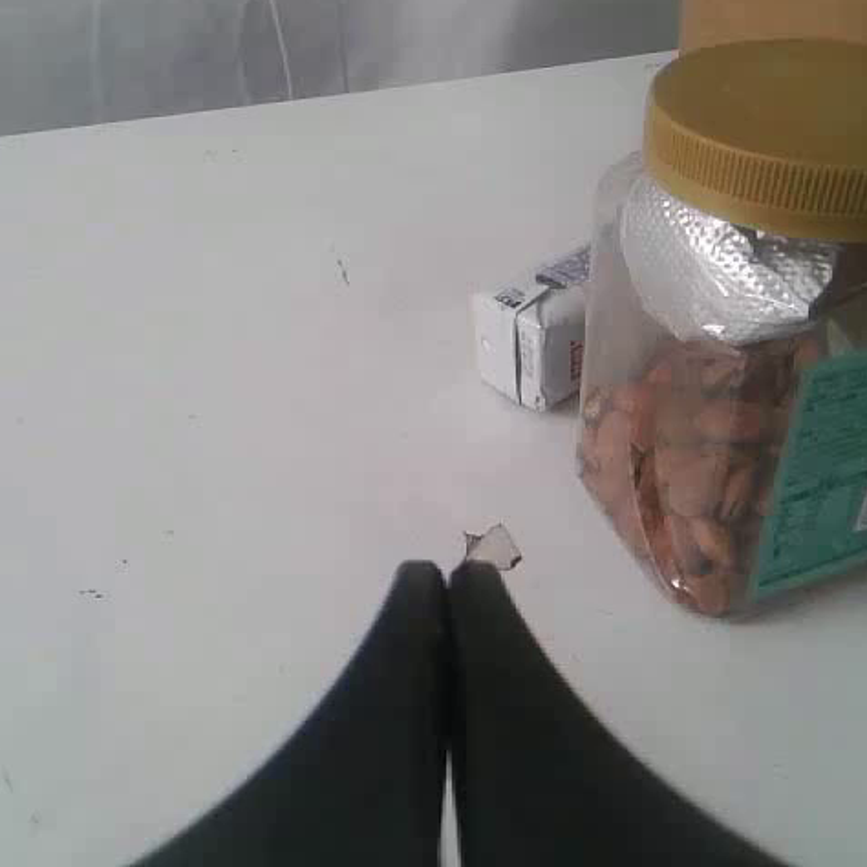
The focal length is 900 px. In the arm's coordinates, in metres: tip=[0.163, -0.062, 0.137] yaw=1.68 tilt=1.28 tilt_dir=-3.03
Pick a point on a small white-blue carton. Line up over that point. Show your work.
Small white-blue carton: pixel (533, 339)
Where the gripper would land: below the image
Gap right in the image ~ 0.037 m
Gap up in the image ~ 0.215 m
Image right, in the arm's axes = (cos(yaw), sin(yaw)) = (cos(1.68), sin(1.68)) = (-0.109, 0.994)
Image up, in the arm's axes = (-sin(yaw), cos(yaw)) = (-0.994, -0.109)
Move = gap right * image right + gap up * image up = 0.037 * (-0.109, 0.994) + 0.215 * (-0.994, -0.109) = (-0.218, 0.013) m
New position = tip + move = (0.163, -0.062) + (-0.218, 0.013) = (-0.055, -0.049) m
Distance to move = sqrt((-0.218)**2 + 0.013**2) = 0.218 m
Lined up before moving (within 0.02 m)? 0.218 >= 0.02, so no
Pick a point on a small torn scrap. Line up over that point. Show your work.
Small torn scrap: pixel (494, 547)
Where the gripper would land: below the image
Gap right in the image ~ 0.020 m
Gap up in the image ~ 0.145 m
Image right, in the arm's axes = (cos(yaw), sin(yaw)) = (cos(1.68), sin(1.68)) = (-0.109, 0.994)
Image up, in the arm's axes = (-sin(yaw), cos(yaw)) = (-0.994, -0.109)
Move = gap right * image right + gap up * image up = 0.020 * (-0.109, 0.994) + 0.145 * (-0.994, -0.109) = (-0.146, 0.004) m
New position = tip + move = (0.163, -0.062) + (-0.146, 0.004) = (0.017, -0.058) m
Distance to move = sqrt((-0.146)**2 + 0.004**2) = 0.146 m
Lined up before moving (within 0.02 m)? 0.146 >= 0.02, so no
